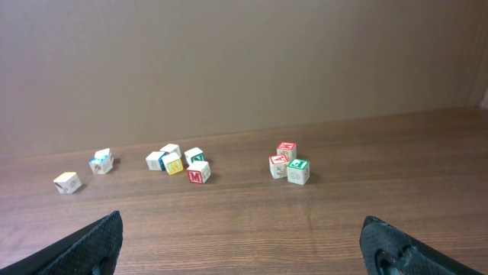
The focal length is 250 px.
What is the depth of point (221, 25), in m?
0.54
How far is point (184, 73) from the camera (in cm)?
58.6
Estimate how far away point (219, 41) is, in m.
0.55
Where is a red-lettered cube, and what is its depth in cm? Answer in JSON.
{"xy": [287, 148], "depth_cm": 47.5}
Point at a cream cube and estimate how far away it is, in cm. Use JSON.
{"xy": [66, 182], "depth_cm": 47.8}
